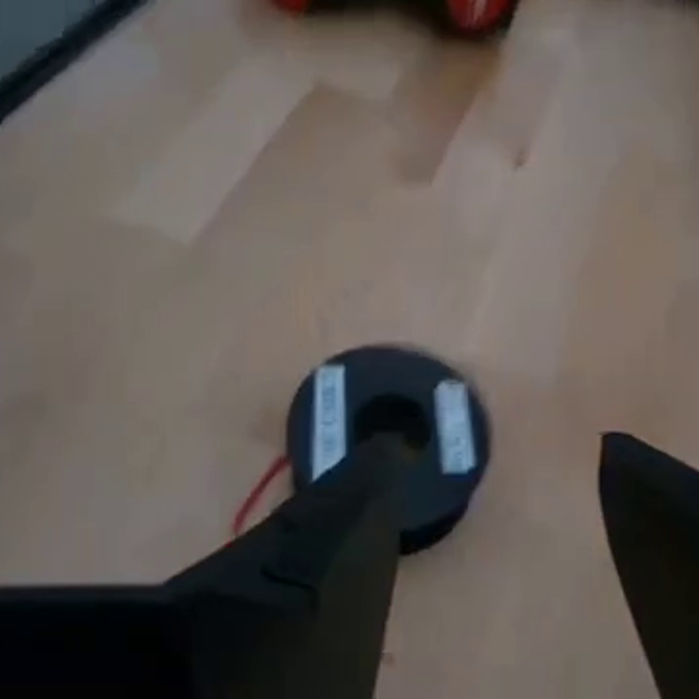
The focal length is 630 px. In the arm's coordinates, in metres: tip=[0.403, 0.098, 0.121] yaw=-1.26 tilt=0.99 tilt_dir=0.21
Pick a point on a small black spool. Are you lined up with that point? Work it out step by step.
Small black spool: pixel (383, 389)
Going straight down, the gripper lands at: (419, 622)
Error right in the image ~ -0.018 m
Error up in the image ~ 0.067 m
Image right, in the arm's axes = (cos(yaw), sin(yaw)) = (cos(-1.26), sin(-1.26)) = (0.306, -0.952)
Image up, in the arm's axes = (-sin(yaw), cos(yaw)) = (0.952, 0.306)
Move = error right * image right + error up * image up = -0.018 * (0.306, -0.952) + 0.067 * (0.952, 0.306) = (0.058, 0.038) m
Target = tip + move = (0.403, 0.098) + (0.058, 0.038) = (0.461, 0.136) m
Length of the move = sqrt(0.058**2 + 0.038**2) = 0.069 m
Lined up (within 0.02 m)? 0.069 >= 0.02, so no
